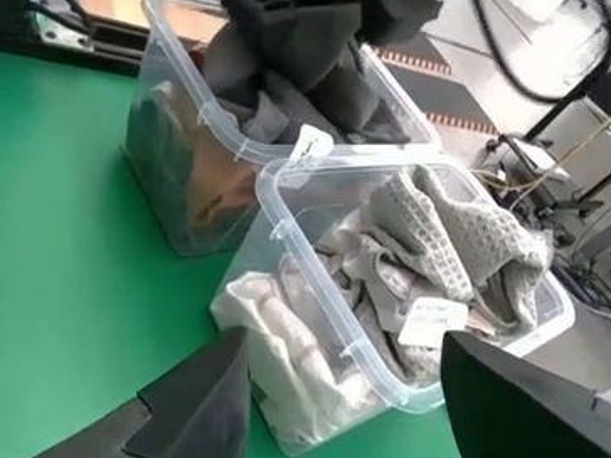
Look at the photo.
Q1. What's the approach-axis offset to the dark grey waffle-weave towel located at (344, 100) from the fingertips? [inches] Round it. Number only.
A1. 11

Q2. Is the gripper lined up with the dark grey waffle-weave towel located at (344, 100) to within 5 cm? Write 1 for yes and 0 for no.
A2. 1

